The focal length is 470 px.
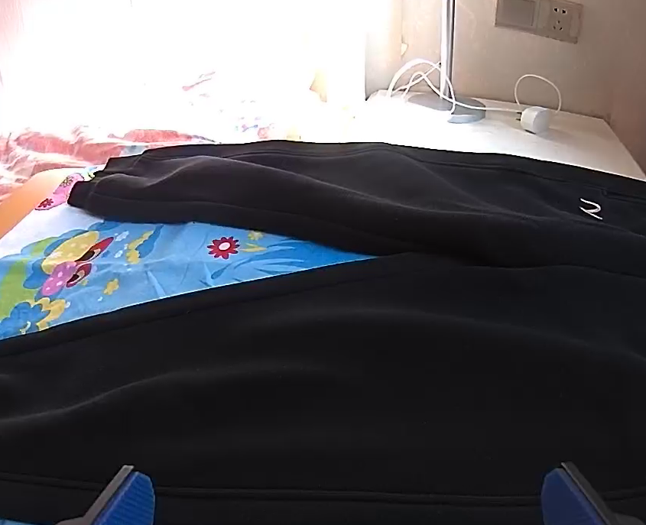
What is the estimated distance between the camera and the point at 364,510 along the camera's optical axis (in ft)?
0.792

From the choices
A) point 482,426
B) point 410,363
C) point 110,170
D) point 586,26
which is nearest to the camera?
point 482,426

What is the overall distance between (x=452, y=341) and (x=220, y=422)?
0.560 feet

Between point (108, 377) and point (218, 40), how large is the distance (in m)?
0.864

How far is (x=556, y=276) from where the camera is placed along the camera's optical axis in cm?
37.0

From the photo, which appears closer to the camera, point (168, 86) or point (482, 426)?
point (482, 426)

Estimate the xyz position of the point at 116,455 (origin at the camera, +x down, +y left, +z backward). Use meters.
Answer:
(0.124, 0.142, -0.278)

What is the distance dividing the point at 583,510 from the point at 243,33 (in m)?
1.057

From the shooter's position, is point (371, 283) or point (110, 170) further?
point (110, 170)

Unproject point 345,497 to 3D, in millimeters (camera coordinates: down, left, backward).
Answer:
(134, -12, -248)

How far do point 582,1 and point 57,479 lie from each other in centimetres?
109.2

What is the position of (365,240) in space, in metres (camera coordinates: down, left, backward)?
(-0.021, -0.038, -0.435)

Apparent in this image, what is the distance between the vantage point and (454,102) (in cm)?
82.3

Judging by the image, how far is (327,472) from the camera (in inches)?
10.27

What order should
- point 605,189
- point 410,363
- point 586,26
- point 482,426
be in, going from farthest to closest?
point 586,26 → point 605,189 → point 410,363 → point 482,426

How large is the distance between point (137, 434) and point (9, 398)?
15.0 cm

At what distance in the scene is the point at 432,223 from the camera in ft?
1.366

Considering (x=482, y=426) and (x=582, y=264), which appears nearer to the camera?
(x=482, y=426)

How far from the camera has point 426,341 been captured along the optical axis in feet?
1.073

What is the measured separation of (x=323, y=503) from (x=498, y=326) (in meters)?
0.180

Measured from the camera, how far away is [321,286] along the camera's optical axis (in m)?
0.393

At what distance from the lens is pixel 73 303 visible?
44.5 centimetres

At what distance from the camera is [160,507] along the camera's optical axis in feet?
0.824
